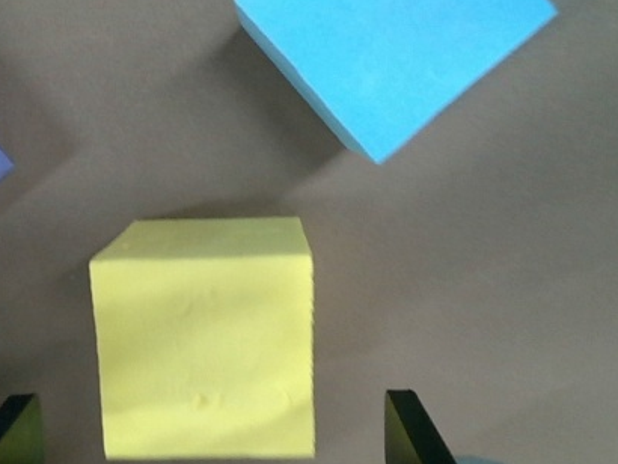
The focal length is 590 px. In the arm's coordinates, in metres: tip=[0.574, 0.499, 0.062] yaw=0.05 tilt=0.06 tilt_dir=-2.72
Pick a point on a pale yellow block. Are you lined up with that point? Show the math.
Pale yellow block: at (204, 300)
Going straight down, the gripper lands at: (214, 399)
Error right in the picture ~ -0.002 m
Error up in the picture ~ 0.030 m
Picture right, in the arm's axes = (cos(yaw), sin(yaw)) = (cos(0.05), sin(0.05)) = (0.999, 0.050)
Picture up, in the arm's axes = (-sin(yaw), cos(yaw)) = (-0.050, 0.999)
Move = error right * picture right + error up * picture up = -0.002 * (0.999, 0.050) + 0.030 * (-0.050, 0.999) = (-0.003, 0.030) m
Goal = tip + move = (0.574, 0.499) + (-0.003, 0.030) = (0.571, 0.529) m
Distance to move = sqrt((-0.003)**2 + 0.030**2) = 0.030 m
Lined up (within 0.02 m)? 0.030 >= 0.02, so no
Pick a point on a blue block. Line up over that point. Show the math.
Blue block: at (391, 6)
Going straight down, the gripper lands at: (214, 399)
Error right in the picture ~ 0.047 m
Error up in the picture ~ 0.108 m
Picture right, in the arm's axes = (cos(yaw), sin(yaw)) = (cos(0.05), sin(0.05)) = (0.999, 0.050)
Picture up, in the arm's axes = (-sin(yaw), cos(yaw)) = (-0.050, 0.999)
Move = error right * picture right + error up * picture up = 0.047 * (0.999, 0.050) + 0.108 * (-0.050, 0.999) = (0.042, 0.110) m
Goal = tip + move = (0.574, 0.499) + (0.042, 0.110) = (0.616, 0.609) m
Distance to move = sqrt(0.042**2 + 0.110**2) = 0.118 m
Lined up before moving (within 0.02 m)? 0.118 >= 0.02, so no
